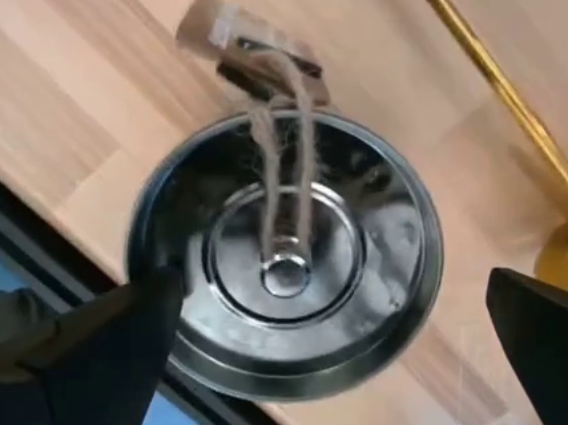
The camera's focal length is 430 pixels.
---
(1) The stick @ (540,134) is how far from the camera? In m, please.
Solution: About 0.163 meters.
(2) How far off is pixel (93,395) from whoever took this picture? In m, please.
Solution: About 0.071 meters.
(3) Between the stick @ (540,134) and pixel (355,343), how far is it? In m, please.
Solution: About 0.114 meters.
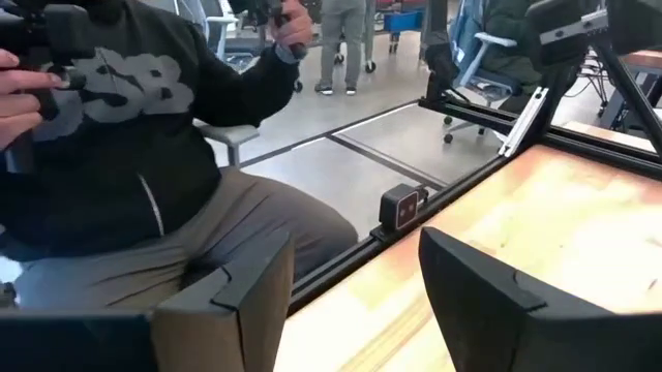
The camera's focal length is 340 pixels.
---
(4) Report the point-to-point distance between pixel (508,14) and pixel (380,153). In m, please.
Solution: About 1.128 meters.
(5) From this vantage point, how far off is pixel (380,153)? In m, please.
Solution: About 2.345 meters.
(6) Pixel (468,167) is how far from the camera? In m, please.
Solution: About 2.183 meters.
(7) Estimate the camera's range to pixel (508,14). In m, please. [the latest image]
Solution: About 1.987 meters.
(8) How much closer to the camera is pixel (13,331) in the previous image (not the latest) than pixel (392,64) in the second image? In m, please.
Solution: 3.930 meters.
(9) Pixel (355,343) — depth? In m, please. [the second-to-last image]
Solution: About 0.114 meters.
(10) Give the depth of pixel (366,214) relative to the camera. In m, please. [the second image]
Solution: About 1.755 meters.
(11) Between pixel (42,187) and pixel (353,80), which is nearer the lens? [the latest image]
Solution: Pixel (42,187).
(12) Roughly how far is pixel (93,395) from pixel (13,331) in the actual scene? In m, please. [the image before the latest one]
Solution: About 0.519 meters.
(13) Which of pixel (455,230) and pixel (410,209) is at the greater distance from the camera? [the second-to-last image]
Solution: Pixel (455,230).
